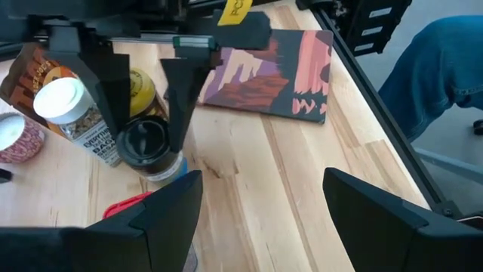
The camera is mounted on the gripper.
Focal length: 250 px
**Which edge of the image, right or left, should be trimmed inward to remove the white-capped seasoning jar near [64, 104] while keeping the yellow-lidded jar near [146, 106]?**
Left

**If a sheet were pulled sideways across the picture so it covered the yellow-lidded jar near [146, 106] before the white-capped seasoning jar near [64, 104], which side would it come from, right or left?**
Right

